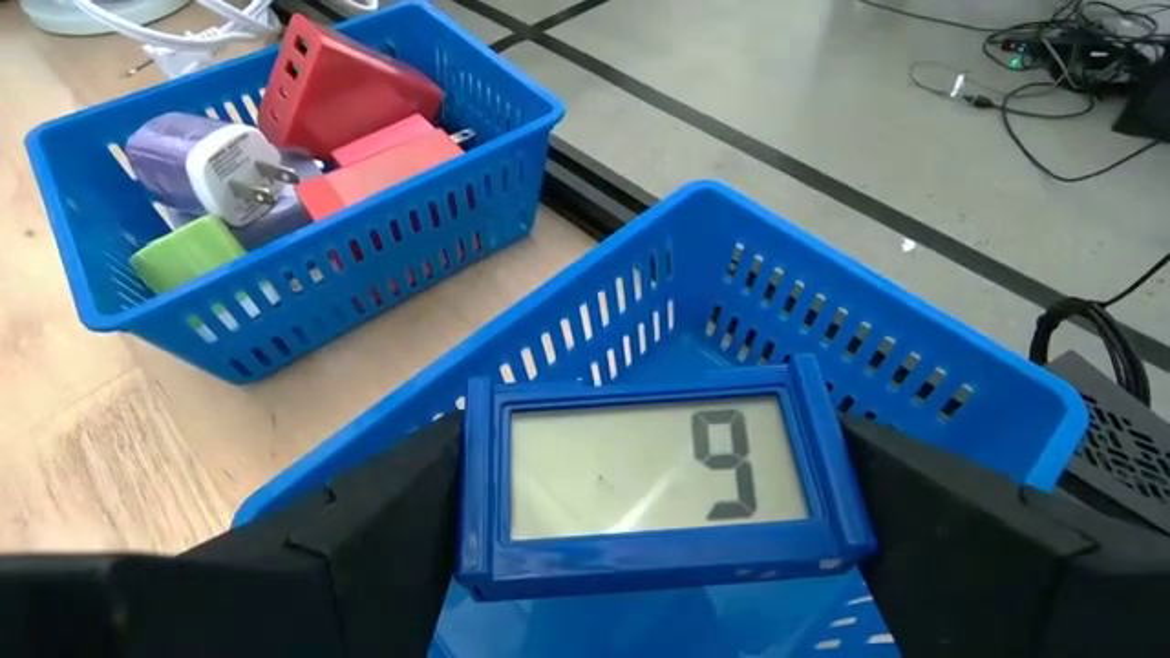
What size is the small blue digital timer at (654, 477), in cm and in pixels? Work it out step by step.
Physical size ~ 6.1 cm
Endpoints: (462, 491), (849, 463)
Size in pixels = sqrt((849 - 462)**2 + (491 - 463)**2) = 388 px
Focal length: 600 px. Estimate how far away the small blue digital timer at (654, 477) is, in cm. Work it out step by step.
Depth = focal length * physical size / size in pixels = 600 * 6.1 / 388 = 9.4 cm
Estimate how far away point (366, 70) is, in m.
0.222
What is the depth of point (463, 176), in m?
0.192
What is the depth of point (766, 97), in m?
1.794
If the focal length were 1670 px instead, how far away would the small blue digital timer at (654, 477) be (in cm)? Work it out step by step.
Depth = focal length * physical size / size in pixels = 1670 * 6.1 / 388 = 26.3 cm
